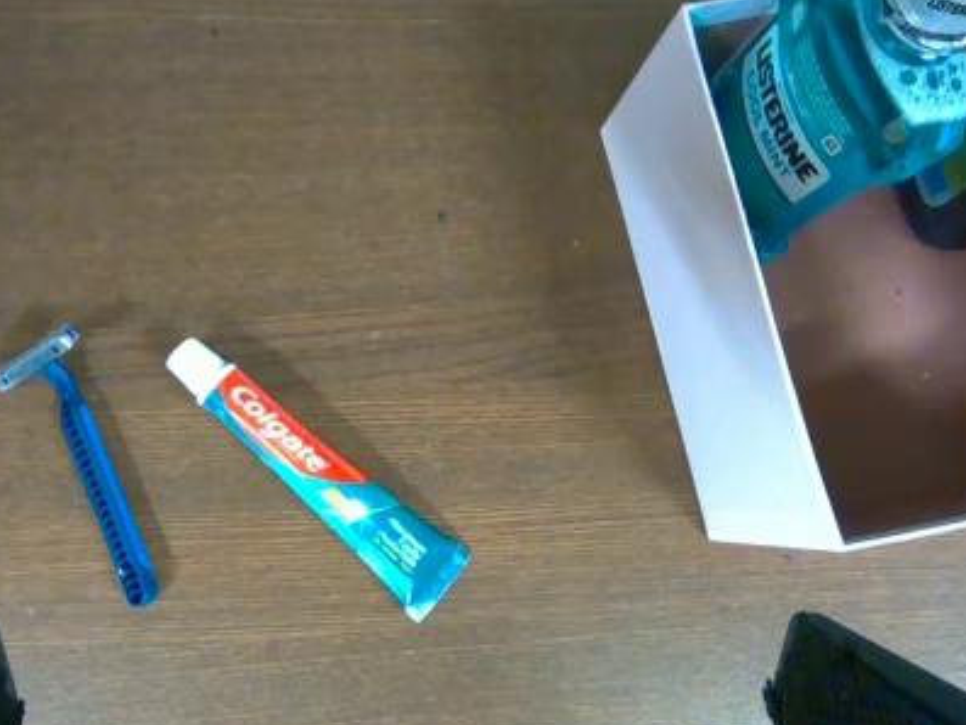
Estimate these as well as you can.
Q: Along the gripper's pointing direction, would the toothpaste tube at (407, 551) lie beyond a 20 inches advance?
A: no
